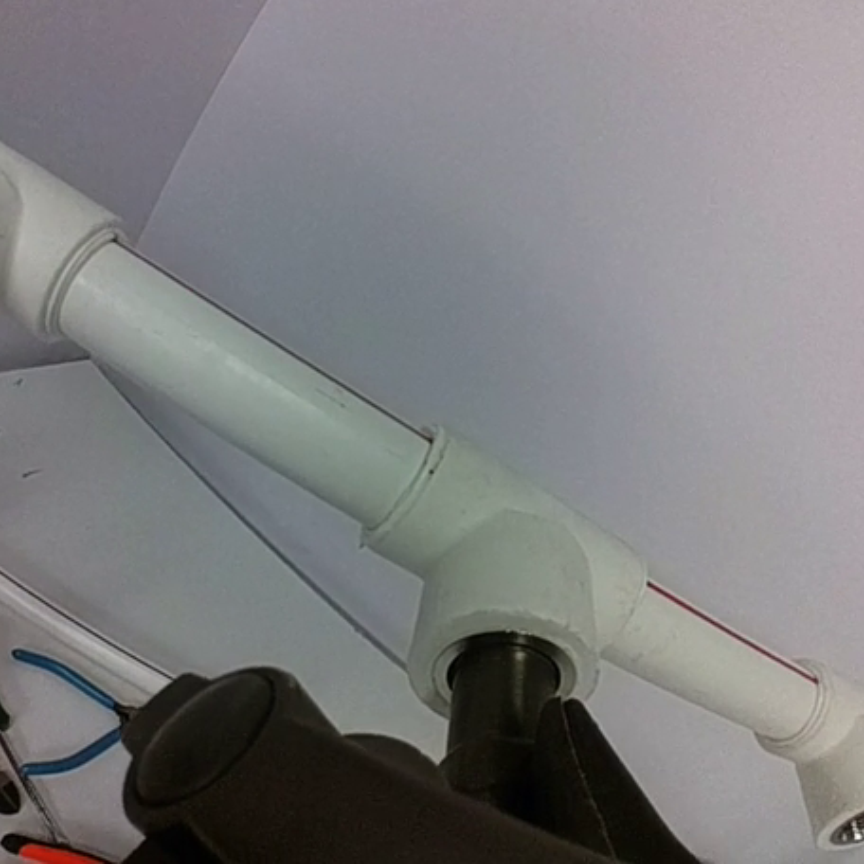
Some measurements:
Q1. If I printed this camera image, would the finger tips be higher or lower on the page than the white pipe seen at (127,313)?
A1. lower

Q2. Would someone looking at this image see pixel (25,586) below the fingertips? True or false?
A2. false

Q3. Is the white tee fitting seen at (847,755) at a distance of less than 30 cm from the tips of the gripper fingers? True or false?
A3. true

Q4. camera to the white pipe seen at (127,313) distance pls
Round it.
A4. 12 cm

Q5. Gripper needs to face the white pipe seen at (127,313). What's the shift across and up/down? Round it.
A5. left by 6 cm, then up by 5 cm

